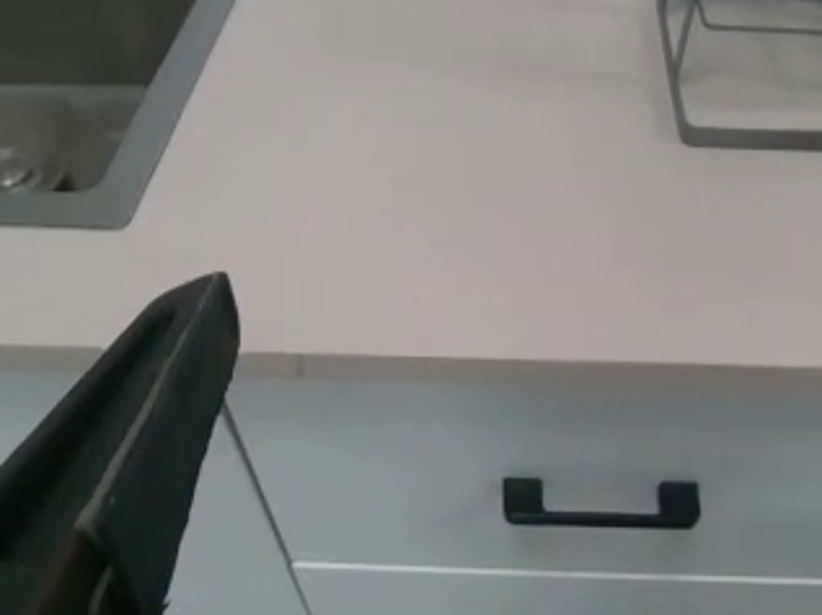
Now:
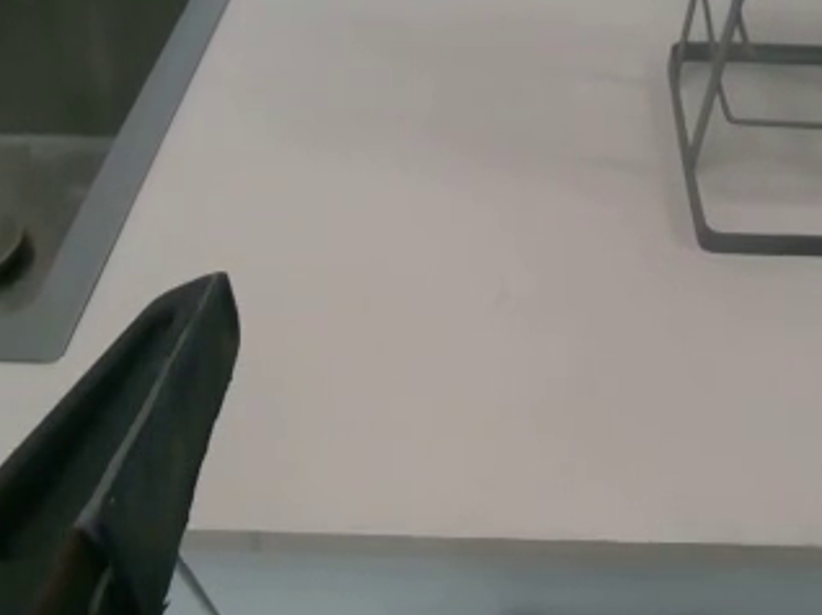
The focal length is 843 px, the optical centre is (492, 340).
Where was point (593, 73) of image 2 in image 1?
[587, 3]
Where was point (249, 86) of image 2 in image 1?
[281, 12]
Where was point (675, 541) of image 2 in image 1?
[655, 363]
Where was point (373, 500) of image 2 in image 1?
[397, 331]
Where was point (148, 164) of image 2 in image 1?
[195, 73]
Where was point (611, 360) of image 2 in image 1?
[601, 227]
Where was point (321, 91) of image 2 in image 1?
[346, 16]
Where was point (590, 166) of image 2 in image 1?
[584, 77]
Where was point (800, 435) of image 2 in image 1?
[764, 285]
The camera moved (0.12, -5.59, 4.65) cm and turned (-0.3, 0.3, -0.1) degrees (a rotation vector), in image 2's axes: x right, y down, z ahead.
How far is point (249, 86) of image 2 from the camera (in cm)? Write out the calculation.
In image 1: (281, 12)
Lens distortion: small
With the camera's turn undone = (281, 12) rotated by (0.3, -0.3, 0.1) degrees = (276, 6)
Disparity in y = 6 − 86 = -80 px
Pixels from centre = 6 − 340 = -334 px
Depth = (focal length × move down − pixels from centre × move ahead) ÷ disparity = (843 × (-5.59) − (-334) × 4.65) ÷ (-80) = (-4712.37 − (-1553.1)) ÷ (-80) = -3159.27 ÷ (-80) = 39.5 cm
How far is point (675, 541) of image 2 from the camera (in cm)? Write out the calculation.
In image 1: (655, 363)
Lens distortion: small
With the camera's turn undone = (655, 363) rotated by (0.3, -0.3, 0.1) degrees = (650, 359)
Disparity in y = 359 − 541 = -182 px
Pixels from centre = 359 − 340 = 19 px
Depth = (focal length × move down − pixels from centre × move ahead) ÷ disparity = (843 × (-5.59) − 19 × 4.65) ÷ (-182) = (-4712.37 − 88.35) ÷ (-182) = -4800.72 ÷ (-182) = 26.4 cm
